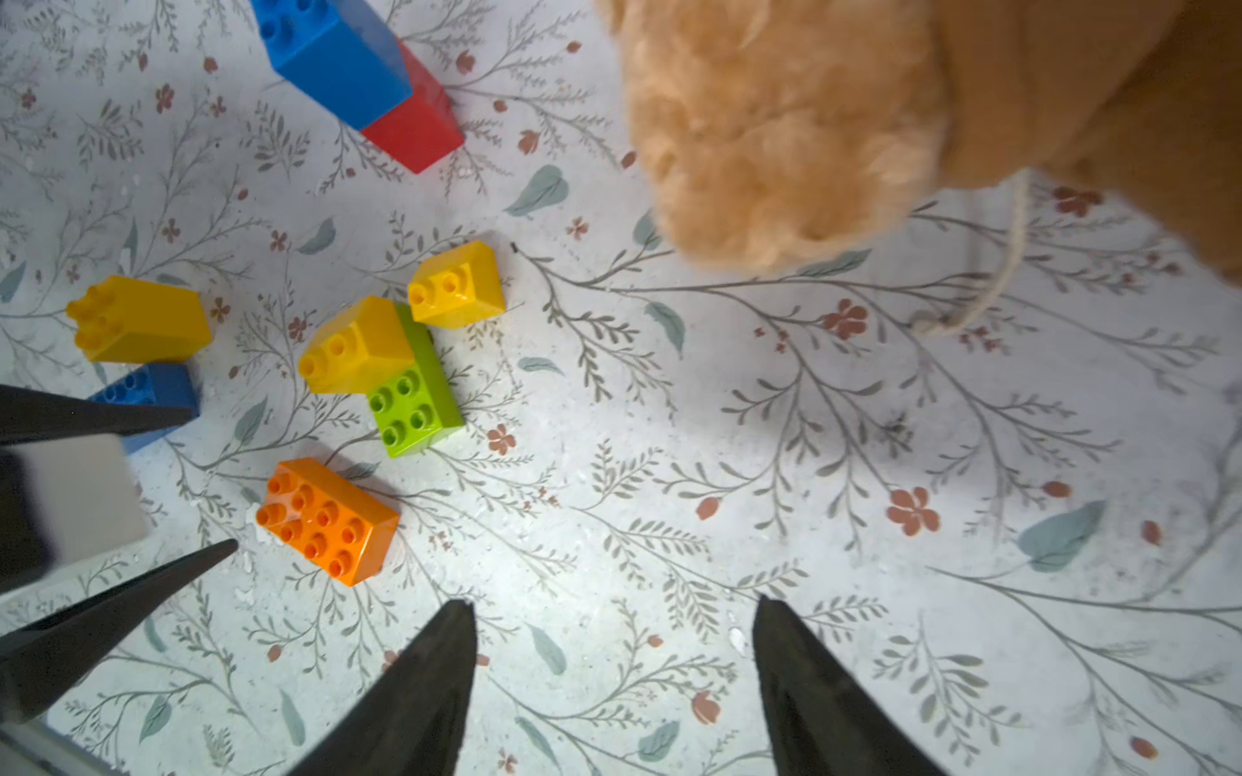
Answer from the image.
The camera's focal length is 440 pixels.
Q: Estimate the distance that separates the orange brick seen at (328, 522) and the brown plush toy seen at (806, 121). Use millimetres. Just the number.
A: 242
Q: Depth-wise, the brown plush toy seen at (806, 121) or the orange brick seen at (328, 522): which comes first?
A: brown plush toy
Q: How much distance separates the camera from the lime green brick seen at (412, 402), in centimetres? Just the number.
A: 20.2
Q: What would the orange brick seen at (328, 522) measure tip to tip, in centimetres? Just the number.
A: 6.9
